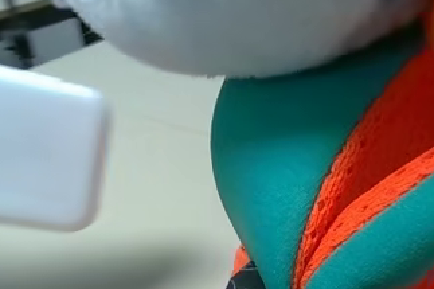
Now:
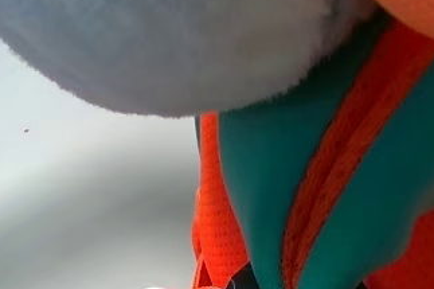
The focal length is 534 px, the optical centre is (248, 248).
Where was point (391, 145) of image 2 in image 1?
moved
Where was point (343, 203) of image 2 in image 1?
moved
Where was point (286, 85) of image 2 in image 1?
moved
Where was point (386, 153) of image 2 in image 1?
moved
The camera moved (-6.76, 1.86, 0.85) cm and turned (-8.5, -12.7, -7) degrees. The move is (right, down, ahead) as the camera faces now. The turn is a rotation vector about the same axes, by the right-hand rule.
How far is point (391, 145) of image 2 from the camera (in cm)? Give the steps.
Match in image 1: it moved, so can't triangulate
Depth by eye ≈ 7.4 cm
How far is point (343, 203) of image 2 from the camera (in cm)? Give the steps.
Match in image 1: it moved, so can't triangulate
Depth by eye ≈ 8.2 cm
